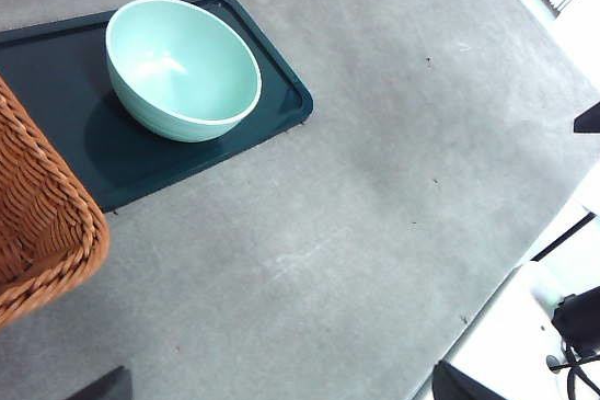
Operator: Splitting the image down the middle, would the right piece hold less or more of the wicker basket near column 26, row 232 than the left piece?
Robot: less
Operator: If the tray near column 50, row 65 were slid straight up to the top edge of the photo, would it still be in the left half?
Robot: yes
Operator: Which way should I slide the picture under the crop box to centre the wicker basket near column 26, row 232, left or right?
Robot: right
